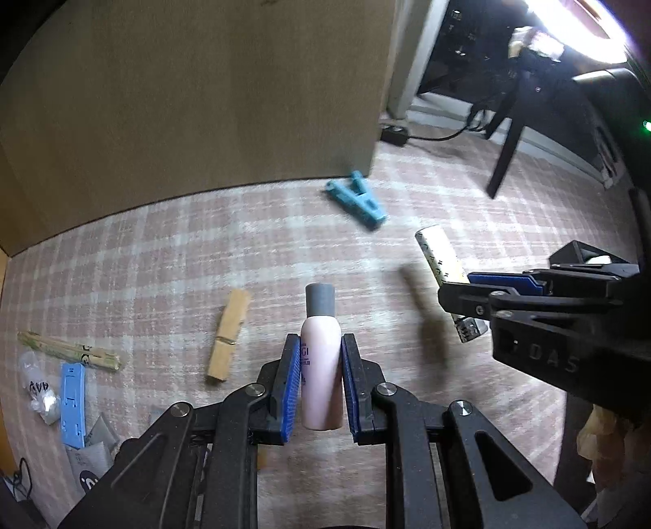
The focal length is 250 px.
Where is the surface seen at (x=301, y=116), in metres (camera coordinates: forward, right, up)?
(0.150, -0.014, 0.111)

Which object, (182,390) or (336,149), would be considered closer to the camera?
(182,390)

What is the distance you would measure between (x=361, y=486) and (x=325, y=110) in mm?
256

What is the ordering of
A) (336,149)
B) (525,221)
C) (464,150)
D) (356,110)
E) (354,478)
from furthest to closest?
(464,150) → (525,221) → (336,149) → (356,110) → (354,478)

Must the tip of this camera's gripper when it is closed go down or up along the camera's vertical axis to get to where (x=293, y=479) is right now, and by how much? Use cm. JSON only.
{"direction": "down", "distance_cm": 9.4}

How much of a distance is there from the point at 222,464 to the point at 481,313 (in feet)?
0.433

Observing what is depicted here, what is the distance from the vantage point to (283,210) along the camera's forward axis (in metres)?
0.187

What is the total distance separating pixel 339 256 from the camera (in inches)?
6.94

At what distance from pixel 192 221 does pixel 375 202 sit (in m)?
0.147

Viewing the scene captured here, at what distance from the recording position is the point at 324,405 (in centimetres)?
9.6

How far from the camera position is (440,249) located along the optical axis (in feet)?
0.500

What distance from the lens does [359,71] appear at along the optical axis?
124 millimetres

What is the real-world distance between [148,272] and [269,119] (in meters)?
0.145

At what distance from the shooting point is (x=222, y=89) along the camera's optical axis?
0.119 meters

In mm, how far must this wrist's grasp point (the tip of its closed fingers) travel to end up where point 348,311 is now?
38

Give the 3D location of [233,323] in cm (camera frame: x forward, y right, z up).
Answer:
(14.8, -5.5, -3.0)

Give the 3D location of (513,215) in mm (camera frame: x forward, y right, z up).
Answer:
(214, 215, 67)

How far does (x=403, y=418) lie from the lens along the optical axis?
0.062 metres

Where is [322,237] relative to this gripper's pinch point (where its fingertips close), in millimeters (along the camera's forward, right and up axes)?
(51, 0, 63)

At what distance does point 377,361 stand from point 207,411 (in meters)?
0.111

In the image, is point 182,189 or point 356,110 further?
point 182,189

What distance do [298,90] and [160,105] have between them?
0.096m

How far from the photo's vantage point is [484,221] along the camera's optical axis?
20.4 cm

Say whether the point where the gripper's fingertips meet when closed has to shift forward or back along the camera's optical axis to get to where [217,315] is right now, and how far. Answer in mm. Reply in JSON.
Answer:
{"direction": "forward", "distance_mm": 23}

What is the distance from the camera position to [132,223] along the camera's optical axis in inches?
6.88

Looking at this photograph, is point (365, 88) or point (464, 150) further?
point (464, 150)

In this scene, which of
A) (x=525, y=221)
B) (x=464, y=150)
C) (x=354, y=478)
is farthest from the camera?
(x=464, y=150)
